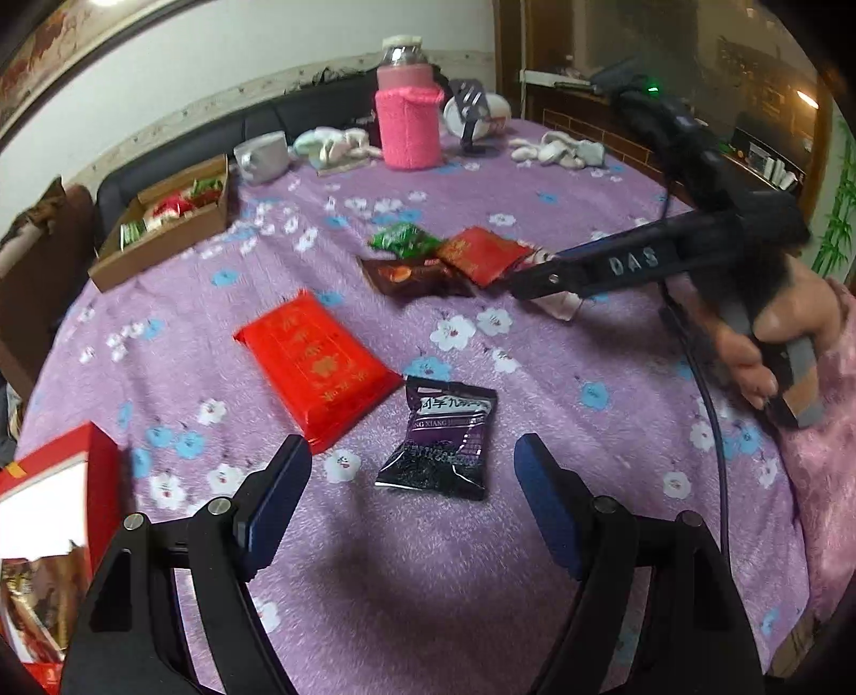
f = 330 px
Operator: Suppose a light puff of air blows the pink knit-sleeved bottle seen at x=410, y=125 slightly toward the camera's left. Do the pink knit-sleeved bottle seen at x=410, y=125 and the white cup seen at x=262, y=157 end up further apart or closer together?
Options: further apart | closer together
Robot: closer together
Operator: Which wording, closer to or farther from, turns 'the dark purple packet seen at x=439, y=443 is ___ the lens than the pink knit-sleeved bottle seen at x=410, y=125' into a correct statement?
Options: closer to | farther from
Robot: closer to
Operator: If the long red packet seen at x=316, y=363 and the white cup seen at x=262, y=157 were towed in a line straight toward the camera, would the long red packet seen at x=316, y=363 be in front?
Options: yes | no
Robot: yes
Operator: If the photo is rotated 180 degrees, on which side of the white cup seen at x=262, y=157 does the dark purple packet seen at x=439, y=443 appear, left or right?
Options: right | left
Robot: left
Operator: If the arm drove the camera straight at either of the white cup seen at x=262, y=157 or the dark purple packet seen at x=439, y=443 at the same speed, which would leave less time to stop before impact?
Options: the white cup | the dark purple packet
Robot: the dark purple packet
Operator: Scrolling through this picture from its upper end, which of the dark purple packet seen at x=439, y=443 or the white cup seen at x=262, y=157 do you come across first?
Options: the dark purple packet | the white cup
Robot: the white cup
